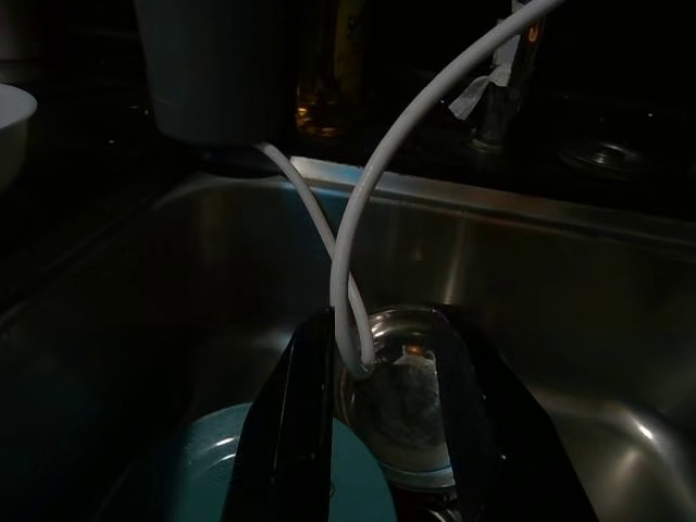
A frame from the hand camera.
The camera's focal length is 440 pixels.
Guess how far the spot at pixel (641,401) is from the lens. 391 millimetres
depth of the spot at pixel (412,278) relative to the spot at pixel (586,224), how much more 54 millimetres
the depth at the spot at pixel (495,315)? 401 millimetres
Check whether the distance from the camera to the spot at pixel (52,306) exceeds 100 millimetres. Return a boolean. true
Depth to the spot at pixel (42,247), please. 259 millimetres
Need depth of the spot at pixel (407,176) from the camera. 378 millimetres
